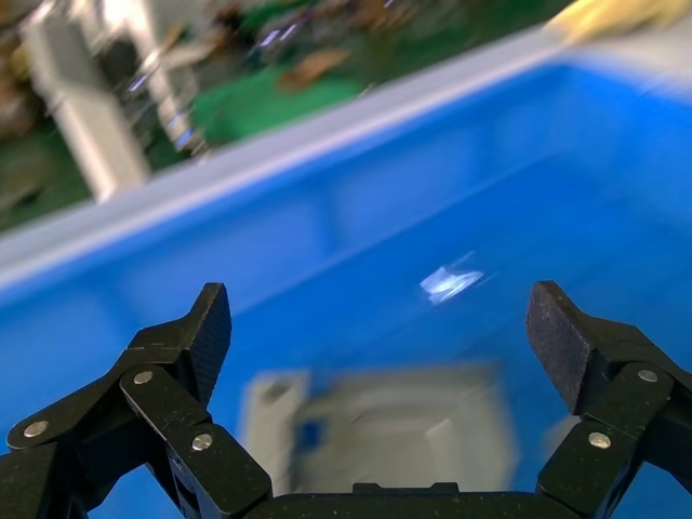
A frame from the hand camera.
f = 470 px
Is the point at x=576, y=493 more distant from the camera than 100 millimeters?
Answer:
no
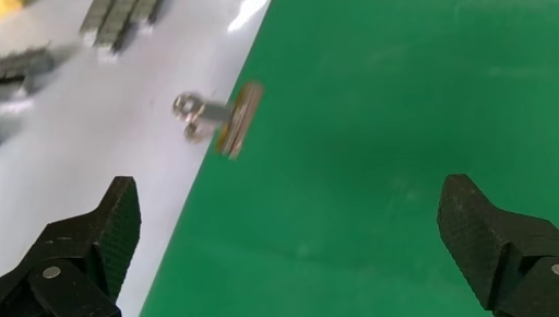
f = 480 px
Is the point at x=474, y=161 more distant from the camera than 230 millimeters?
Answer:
yes
